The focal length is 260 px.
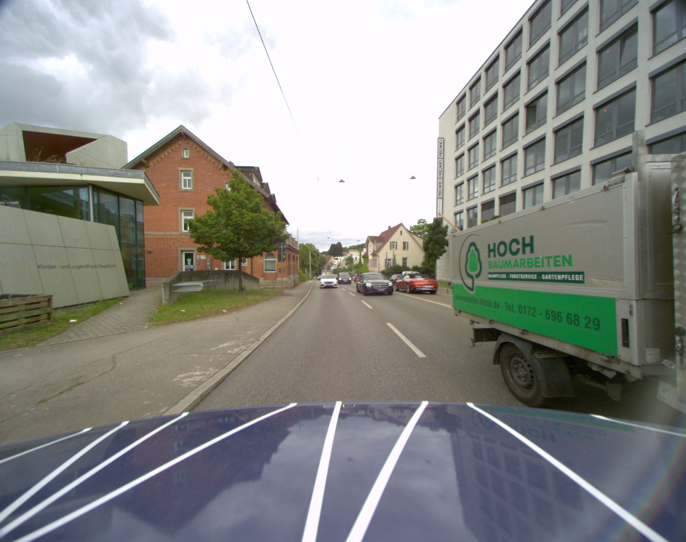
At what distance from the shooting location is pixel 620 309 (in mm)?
1810

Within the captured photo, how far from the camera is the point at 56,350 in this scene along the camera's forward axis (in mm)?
5313

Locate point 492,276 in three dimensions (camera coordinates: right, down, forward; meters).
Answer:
(1.74, 0.07, 3.00)

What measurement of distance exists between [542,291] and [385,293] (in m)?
15.1

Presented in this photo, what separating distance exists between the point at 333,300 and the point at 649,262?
1345 centimetres

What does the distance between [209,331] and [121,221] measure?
923 centimetres

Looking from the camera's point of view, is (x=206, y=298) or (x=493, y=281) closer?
(x=493, y=281)

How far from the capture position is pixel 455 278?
12.9 ft

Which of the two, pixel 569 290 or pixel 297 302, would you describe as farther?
pixel 297 302

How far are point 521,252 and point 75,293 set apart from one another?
12688mm

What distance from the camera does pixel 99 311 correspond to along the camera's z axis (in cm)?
855

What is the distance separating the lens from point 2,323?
5.53 meters

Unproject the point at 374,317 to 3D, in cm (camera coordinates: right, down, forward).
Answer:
(110, 164, 894)

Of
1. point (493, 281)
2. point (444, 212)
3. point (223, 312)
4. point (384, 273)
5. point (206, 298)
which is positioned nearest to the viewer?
point (493, 281)

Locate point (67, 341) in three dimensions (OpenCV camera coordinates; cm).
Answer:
(-647, 165, 587)

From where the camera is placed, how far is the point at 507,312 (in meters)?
2.78

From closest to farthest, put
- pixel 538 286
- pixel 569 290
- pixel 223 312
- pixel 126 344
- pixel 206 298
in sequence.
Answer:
1. pixel 569 290
2. pixel 538 286
3. pixel 126 344
4. pixel 223 312
5. pixel 206 298

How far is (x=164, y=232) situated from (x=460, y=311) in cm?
2392

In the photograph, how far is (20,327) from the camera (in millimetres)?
5920

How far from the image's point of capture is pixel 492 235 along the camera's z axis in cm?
303

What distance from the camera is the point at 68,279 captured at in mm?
8548

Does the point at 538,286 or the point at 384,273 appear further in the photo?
the point at 384,273

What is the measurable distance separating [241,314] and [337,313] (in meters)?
3.73
